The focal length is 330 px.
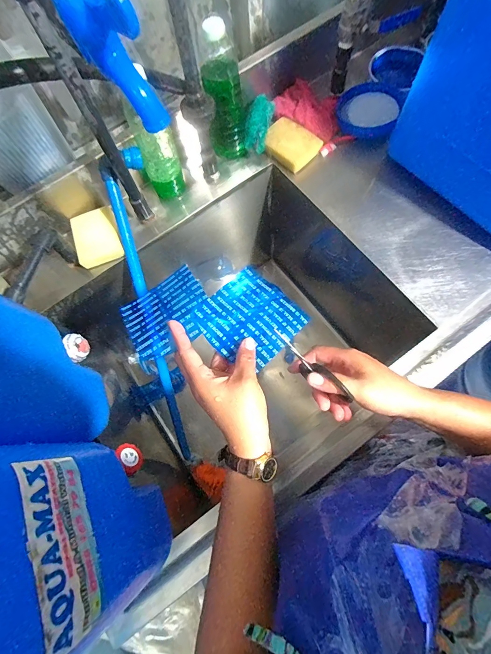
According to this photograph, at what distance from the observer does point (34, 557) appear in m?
0.21

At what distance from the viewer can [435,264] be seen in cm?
55.1

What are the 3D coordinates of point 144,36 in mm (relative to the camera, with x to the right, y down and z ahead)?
(-176, -507, 572)

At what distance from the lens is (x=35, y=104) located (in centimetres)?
46.6

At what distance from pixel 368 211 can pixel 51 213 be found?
0.56 m

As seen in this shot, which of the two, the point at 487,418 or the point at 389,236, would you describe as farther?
the point at 389,236

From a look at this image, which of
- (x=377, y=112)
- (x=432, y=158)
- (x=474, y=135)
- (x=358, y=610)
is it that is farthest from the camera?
(x=377, y=112)

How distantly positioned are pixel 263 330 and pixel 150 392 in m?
0.59

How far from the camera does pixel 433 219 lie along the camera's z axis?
1.873 ft

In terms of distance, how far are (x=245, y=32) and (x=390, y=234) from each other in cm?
49.9

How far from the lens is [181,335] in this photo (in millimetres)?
349

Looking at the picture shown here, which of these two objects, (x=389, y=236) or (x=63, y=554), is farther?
(x=389, y=236)

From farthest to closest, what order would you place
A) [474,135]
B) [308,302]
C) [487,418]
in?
[308,302]
[474,135]
[487,418]

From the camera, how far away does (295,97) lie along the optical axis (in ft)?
2.06

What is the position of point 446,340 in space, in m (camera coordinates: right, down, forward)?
(0.306, 0.020, 0.501)

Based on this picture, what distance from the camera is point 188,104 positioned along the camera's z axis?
48.7 cm

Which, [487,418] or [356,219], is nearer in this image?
[487,418]

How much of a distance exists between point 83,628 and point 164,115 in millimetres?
373

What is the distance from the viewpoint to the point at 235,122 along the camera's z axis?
0.58 m

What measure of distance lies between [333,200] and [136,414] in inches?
25.09

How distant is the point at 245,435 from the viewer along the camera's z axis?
0.31 meters

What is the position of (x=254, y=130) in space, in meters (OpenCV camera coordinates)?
(0.015, -0.352, 0.587)
